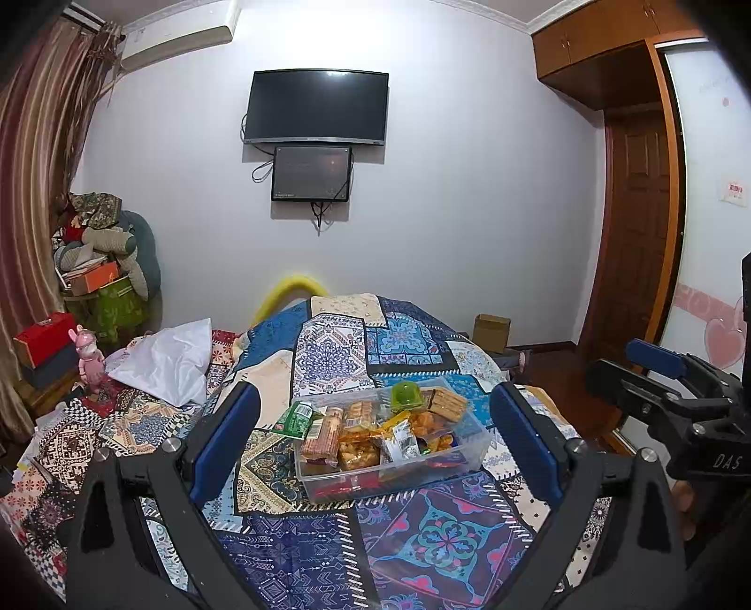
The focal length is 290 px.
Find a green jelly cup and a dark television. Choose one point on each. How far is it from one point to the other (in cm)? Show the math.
Green jelly cup: pixel (406, 393), depth ≈ 39.4 cm
Dark television: pixel (317, 107), depth ≈ 119.3 cm
Difference across the image ≈ 116.8 cm
Depth difference = 119.3 - 39.4 = 79.9 cm
Distance = √(difference across the image² + depth difference²) = √(116.8² + 79.9²) = 141.5 cm
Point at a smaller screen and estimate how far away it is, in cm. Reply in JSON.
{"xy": [311, 174], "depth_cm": 130.2}
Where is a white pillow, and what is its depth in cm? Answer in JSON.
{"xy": [164, 362], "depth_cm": 76.5}
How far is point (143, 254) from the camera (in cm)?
121.1
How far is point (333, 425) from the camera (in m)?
0.35
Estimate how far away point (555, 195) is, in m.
1.60
